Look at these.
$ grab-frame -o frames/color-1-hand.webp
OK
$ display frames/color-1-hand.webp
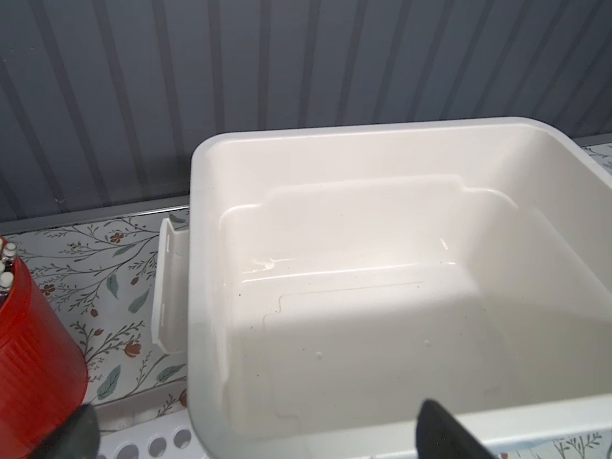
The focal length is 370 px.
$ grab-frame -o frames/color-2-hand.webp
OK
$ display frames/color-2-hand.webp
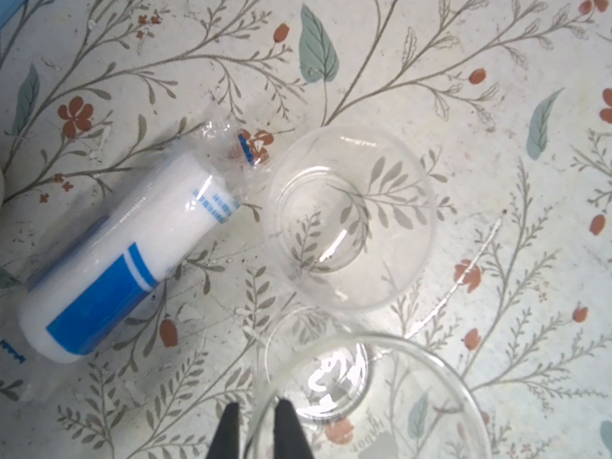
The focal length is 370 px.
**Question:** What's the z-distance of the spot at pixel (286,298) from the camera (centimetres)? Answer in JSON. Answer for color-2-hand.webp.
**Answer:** {"value_cm": 15.6}

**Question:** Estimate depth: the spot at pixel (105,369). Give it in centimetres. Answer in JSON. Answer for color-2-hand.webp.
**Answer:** {"value_cm": 14.4}

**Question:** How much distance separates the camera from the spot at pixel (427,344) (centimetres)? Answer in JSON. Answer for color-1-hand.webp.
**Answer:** {"value_cm": 39.8}

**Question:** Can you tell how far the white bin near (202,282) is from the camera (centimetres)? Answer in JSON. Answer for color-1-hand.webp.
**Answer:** {"value_cm": 21.0}

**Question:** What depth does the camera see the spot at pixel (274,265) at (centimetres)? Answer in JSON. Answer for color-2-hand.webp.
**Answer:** {"value_cm": 15.5}

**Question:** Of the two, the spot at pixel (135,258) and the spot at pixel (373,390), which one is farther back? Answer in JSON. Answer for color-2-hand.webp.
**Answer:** {"value": "spot at pixel (373,390)"}

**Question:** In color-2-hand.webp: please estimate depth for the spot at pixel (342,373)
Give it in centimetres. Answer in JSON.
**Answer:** {"value_cm": 15.9}

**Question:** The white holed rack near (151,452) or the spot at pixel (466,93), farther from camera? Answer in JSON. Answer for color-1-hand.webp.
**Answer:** {"value": "spot at pixel (466,93)"}

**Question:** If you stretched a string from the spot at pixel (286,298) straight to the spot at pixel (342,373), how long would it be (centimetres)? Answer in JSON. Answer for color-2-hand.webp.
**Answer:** {"value_cm": 3.7}

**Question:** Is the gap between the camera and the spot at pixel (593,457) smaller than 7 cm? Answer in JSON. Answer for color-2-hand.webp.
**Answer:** {"value": false}

